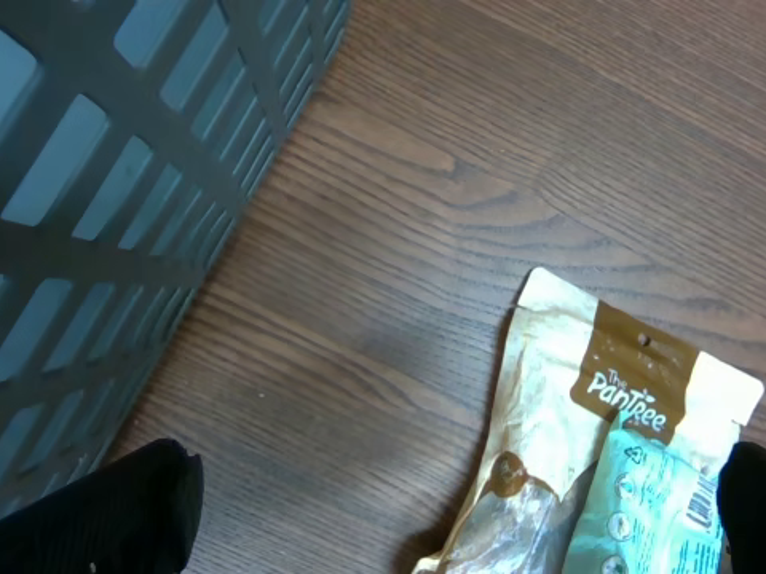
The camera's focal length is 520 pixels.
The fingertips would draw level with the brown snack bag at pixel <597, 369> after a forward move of 0.16 meters.
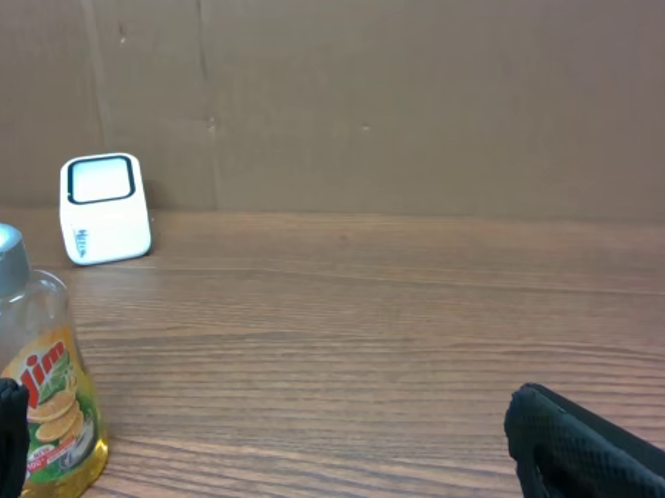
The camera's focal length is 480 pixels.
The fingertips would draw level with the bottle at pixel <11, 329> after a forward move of 0.11 meters.
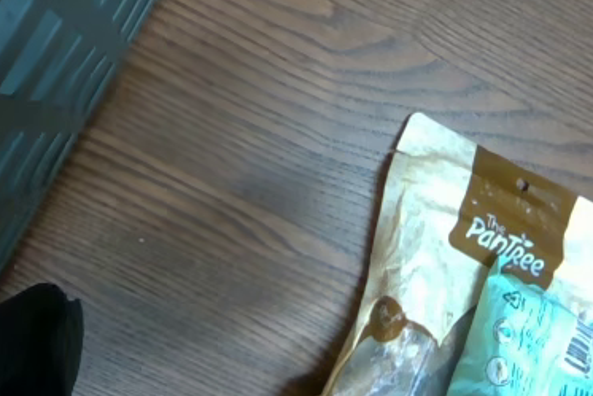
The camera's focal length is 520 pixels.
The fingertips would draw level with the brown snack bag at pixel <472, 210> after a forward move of 0.16 meters.
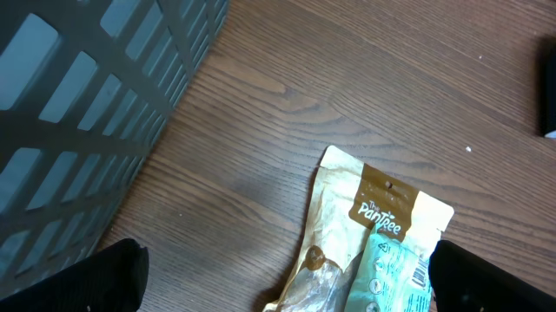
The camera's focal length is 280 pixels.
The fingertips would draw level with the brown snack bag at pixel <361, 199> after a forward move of 0.16 meters.
